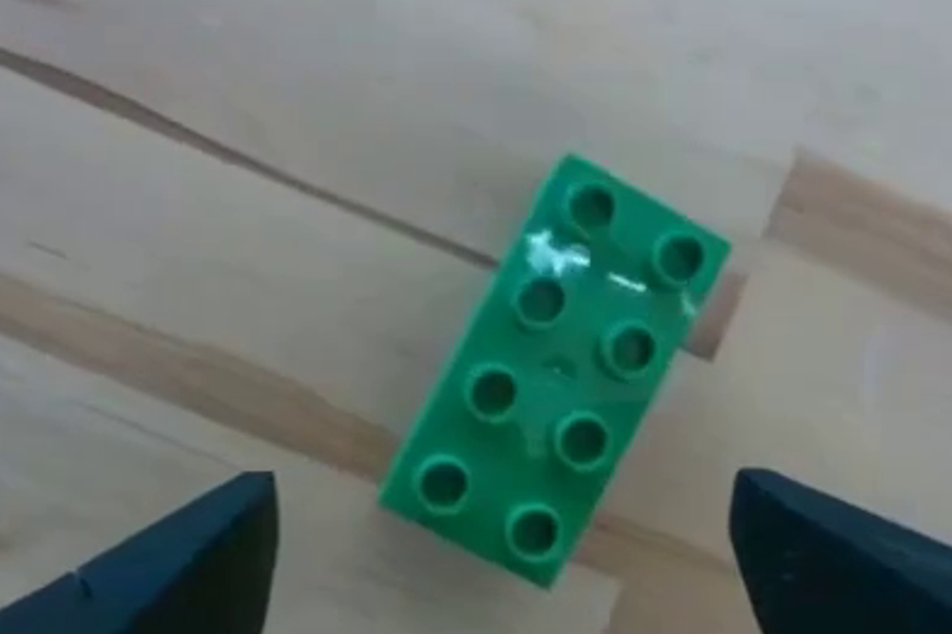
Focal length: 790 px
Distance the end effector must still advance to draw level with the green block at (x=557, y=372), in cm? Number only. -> 2.1
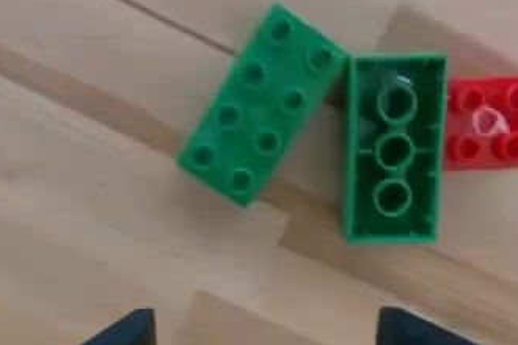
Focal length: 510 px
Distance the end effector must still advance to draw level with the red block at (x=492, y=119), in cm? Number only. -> 8.0
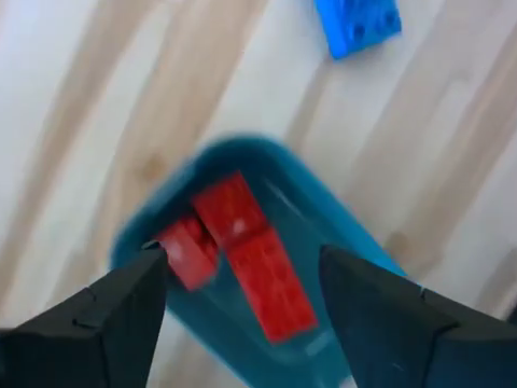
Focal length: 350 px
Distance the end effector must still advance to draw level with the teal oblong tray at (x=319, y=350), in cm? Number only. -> 6.7
